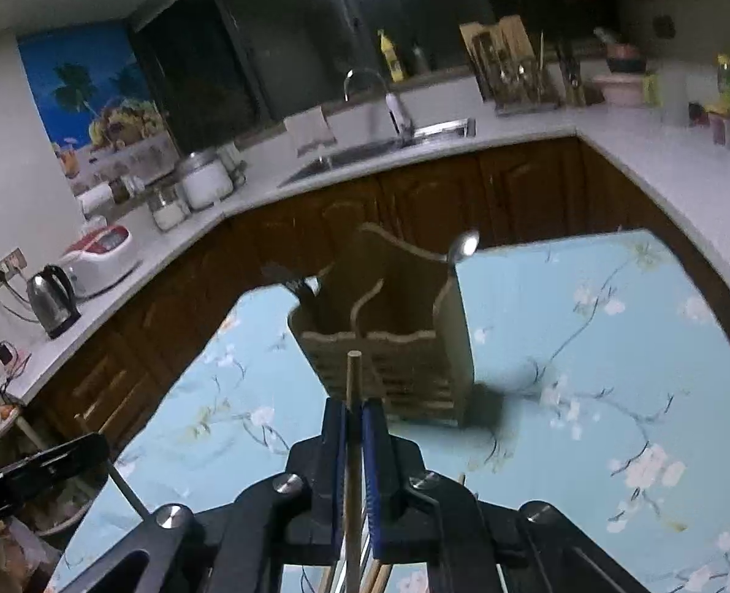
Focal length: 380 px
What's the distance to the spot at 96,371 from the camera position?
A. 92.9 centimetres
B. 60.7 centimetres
A. 92.9 centimetres
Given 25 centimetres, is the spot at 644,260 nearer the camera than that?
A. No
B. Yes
A. No
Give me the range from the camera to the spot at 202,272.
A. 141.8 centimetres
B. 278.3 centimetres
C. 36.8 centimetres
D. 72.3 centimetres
A. 141.8 centimetres
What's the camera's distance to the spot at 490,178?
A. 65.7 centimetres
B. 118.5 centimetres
B. 118.5 centimetres
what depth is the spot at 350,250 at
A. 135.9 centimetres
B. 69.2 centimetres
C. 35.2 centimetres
C. 35.2 centimetres
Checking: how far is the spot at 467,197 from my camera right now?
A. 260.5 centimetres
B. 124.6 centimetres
B. 124.6 centimetres
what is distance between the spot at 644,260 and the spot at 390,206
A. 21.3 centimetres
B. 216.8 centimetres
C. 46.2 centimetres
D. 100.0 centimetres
D. 100.0 centimetres
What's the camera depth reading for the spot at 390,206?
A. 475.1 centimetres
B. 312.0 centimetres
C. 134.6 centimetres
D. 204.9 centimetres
C. 134.6 centimetres
